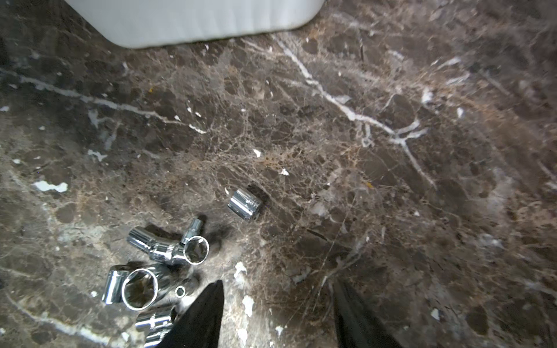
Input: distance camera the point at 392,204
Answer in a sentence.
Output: The range from the camera to the point at 392,204 is 0.159 m.
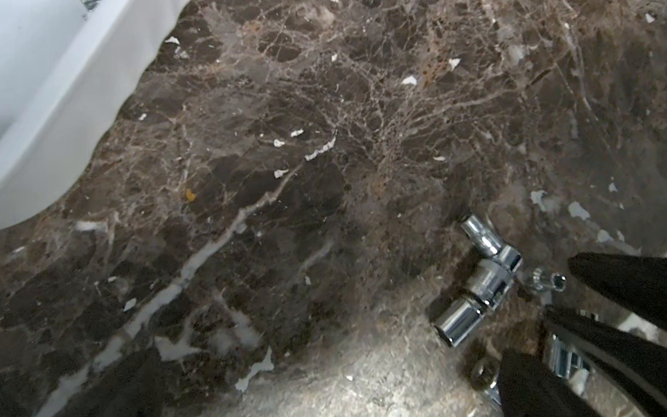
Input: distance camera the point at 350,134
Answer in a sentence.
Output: The range from the camera to the point at 350,134 is 0.175 m.
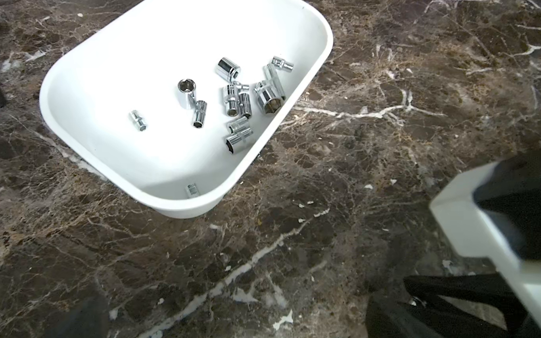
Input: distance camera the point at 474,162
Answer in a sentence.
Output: The range from the camera to the point at 474,162 is 0.321 m.
